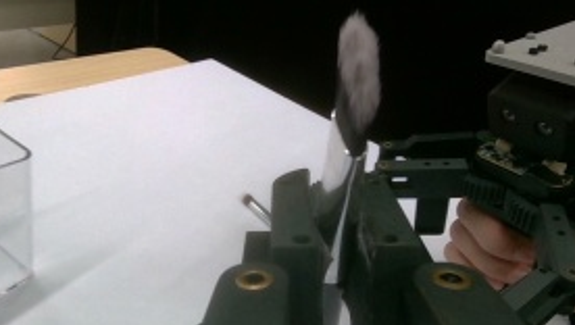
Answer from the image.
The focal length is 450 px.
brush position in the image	[338, 188]
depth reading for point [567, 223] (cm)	19.7
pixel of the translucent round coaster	translucent round coaster not found
